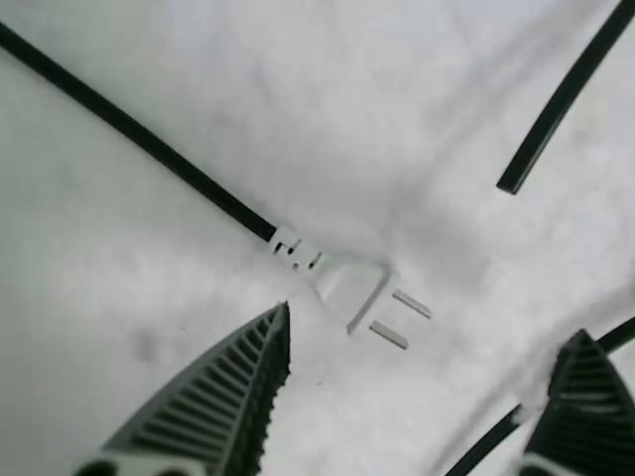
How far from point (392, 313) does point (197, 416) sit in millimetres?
73

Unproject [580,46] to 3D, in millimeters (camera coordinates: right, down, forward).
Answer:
(68, -47, 113)

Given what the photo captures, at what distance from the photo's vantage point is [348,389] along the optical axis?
151 mm

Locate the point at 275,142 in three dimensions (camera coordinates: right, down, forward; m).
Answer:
(-0.009, -0.025, 0.121)

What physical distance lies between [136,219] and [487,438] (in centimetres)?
13.8

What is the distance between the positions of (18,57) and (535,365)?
0.569 feet

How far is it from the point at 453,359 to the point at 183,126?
0.360ft

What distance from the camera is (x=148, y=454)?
7.7cm

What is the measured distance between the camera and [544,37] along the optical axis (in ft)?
0.37

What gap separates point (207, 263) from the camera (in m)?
0.13

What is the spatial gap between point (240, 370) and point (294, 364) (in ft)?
0.17

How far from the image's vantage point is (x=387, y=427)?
157mm

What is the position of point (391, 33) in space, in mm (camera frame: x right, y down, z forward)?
(21, -49, 112)

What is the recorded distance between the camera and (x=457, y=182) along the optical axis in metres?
0.12

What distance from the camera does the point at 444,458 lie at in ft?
0.53

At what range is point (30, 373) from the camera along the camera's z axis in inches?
5.90

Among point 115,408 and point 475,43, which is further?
point 115,408

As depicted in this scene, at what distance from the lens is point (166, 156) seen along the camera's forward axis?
120 mm

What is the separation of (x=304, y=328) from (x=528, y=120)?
8.7 cm
